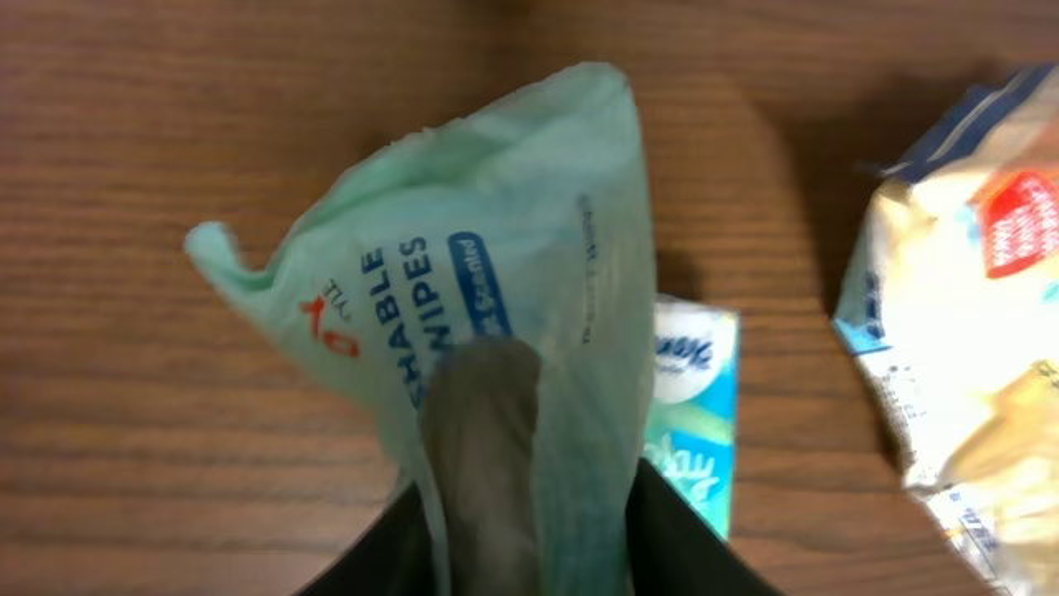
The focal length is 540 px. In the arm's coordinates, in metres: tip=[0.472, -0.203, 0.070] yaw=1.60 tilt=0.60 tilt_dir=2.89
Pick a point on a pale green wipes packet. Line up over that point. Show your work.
Pale green wipes packet: at (472, 239)
Where the gripper would land: (528, 489)
Offset right in the image ≈ -0.012 m
Offset up in the image ≈ 0.042 m
Image right, in the arm's axes = (cos(yaw), sin(yaw)) = (cos(1.60), sin(1.60)) = (-0.029, 1.000)
Image up, in the arm's axes = (-sin(yaw), cos(yaw)) = (-1.000, -0.029)
Move = offset right × image right + offset up × image up = -0.012 × (-0.029, 1.000) + 0.042 × (-1.000, -0.029) = (-0.042, -0.013) m
New position = tip + move = (0.472, -0.203) + (-0.042, -0.013) = (0.430, -0.216) m
Length of the move = √((-0.042)² + (-0.013)²) = 0.044 m
Lined up already (within 0.02 m)? 0.044 ≥ 0.02, so no
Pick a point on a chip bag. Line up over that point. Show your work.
Chip bag: at (947, 317)
Where the gripper would land: (528, 489)
Offset right in the image ≈ 0.127 m
Offset up in the image ≈ 0.037 m
Image right, in the arm's axes = (cos(yaw), sin(yaw)) = (cos(1.60), sin(1.60)) = (-0.029, 1.000)
Image up, in the arm's axes = (-sin(yaw), cos(yaw)) = (-1.000, -0.029)
Move = offset right × image right + offset up × image up = 0.127 × (-0.029, 1.000) + 0.037 × (-1.000, -0.029) = (-0.041, 0.126) m
New position = tip + move = (0.472, -0.203) + (-0.041, 0.126) = (0.431, -0.077) m
Length of the move = √((-0.041)² + 0.126²) = 0.133 m
Lined up already (within 0.02 m)? 0.133 ≥ 0.02, so no
